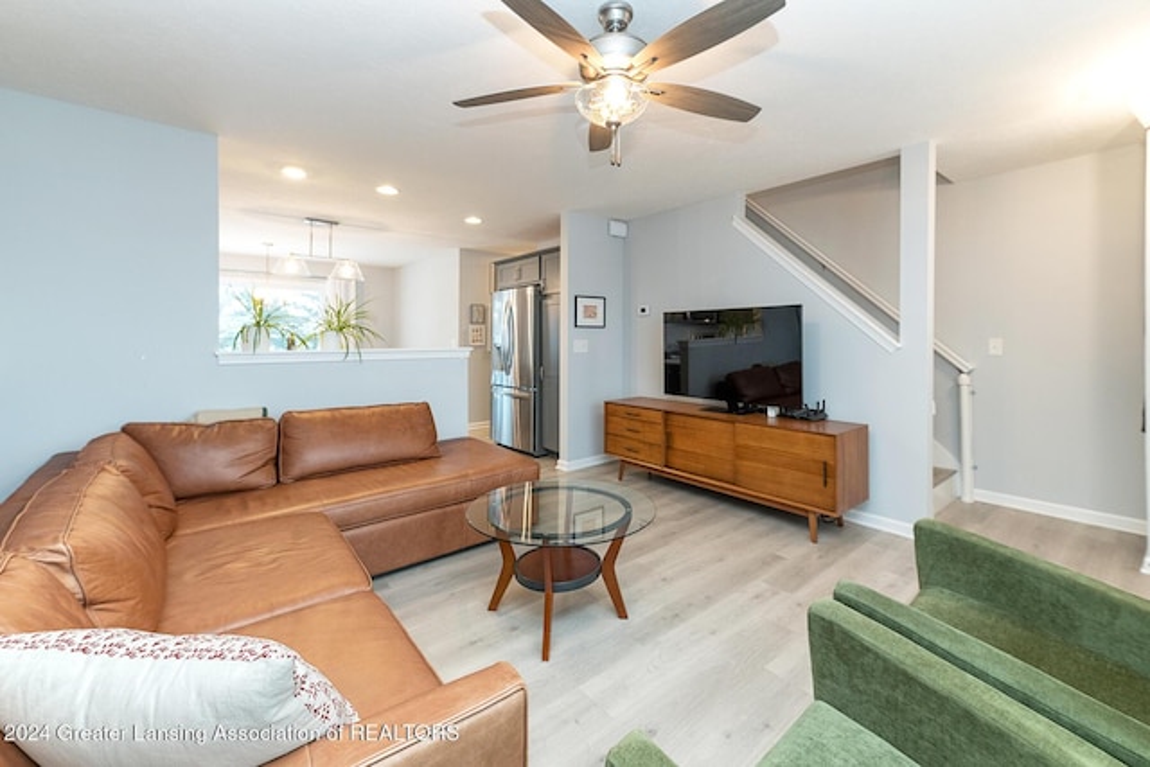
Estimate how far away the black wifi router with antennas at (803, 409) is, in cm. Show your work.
Edge pixels: (779, 415), (825, 408)
True size ~ 33.7 cm
Apparent size = sqrt((825 - 779)**2 + (415 - 408)**2) = 47 px
Focal length ~ 500 px
Depth = focal length * true size / apparent size = 500 * 33.7 / 47 = 358.5 cm
